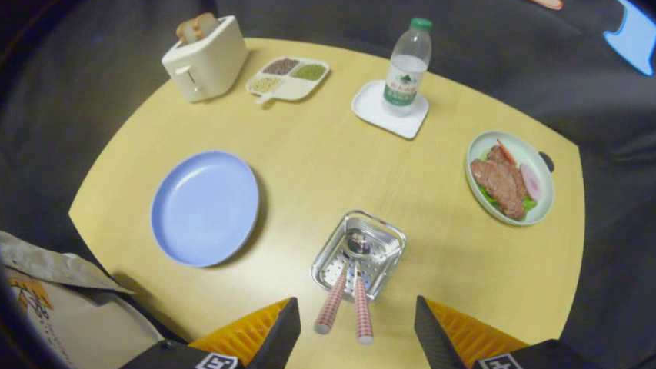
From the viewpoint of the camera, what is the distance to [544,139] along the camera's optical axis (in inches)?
16.81

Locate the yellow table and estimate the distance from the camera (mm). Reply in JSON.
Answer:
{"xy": [330, 157], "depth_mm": 424}

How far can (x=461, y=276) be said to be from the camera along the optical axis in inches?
12.38

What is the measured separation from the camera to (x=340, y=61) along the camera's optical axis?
0.566m

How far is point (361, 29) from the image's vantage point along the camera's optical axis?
0.581 meters

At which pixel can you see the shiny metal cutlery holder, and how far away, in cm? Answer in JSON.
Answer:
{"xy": [380, 254], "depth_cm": 32.0}

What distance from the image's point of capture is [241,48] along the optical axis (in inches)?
21.09

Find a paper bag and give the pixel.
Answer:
(65, 296)

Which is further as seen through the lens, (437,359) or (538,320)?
(538,320)

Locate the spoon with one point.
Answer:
(363, 310)

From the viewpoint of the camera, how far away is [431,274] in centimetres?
32.2

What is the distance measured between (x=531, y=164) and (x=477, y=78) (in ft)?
0.995

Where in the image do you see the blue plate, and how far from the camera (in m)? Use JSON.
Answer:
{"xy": [206, 208], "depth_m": 0.387}

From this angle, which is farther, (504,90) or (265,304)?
(504,90)

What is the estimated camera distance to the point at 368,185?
0.396 metres

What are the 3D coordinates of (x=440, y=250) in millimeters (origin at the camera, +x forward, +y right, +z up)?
(337, 166, -112)

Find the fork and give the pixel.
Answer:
(331, 302)

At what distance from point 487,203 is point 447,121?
216 mm

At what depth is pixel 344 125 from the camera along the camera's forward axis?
457 millimetres

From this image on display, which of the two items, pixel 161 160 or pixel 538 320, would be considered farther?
pixel 161 160

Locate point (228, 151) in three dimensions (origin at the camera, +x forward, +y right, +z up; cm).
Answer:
(44.5, -18.7, 7.2)

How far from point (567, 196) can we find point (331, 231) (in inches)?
19.77

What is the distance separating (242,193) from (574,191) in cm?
67.8
